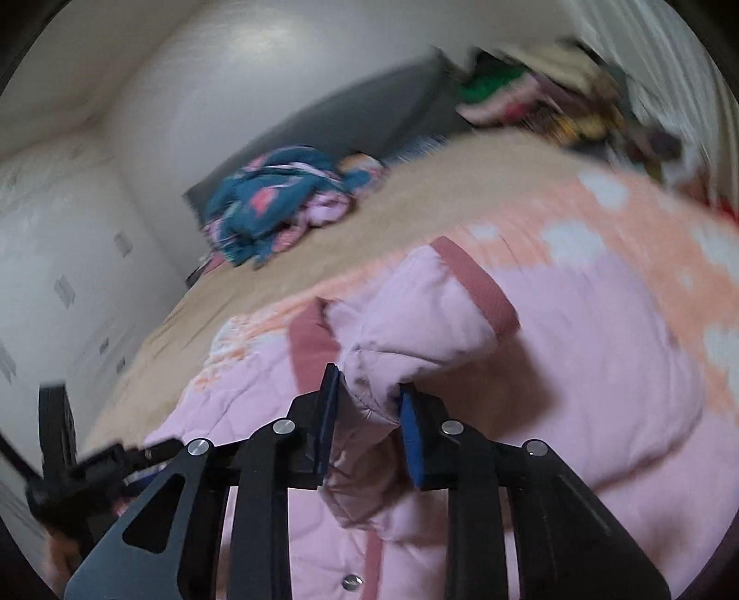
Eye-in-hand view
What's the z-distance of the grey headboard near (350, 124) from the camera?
roughly 1.555 m
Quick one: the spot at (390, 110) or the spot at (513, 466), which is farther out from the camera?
the spot at (390, 110)
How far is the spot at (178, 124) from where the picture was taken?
roughly 1.613 m
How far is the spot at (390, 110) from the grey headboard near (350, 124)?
roughly 0.268 m
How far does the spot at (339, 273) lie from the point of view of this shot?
roughly 0.596 m
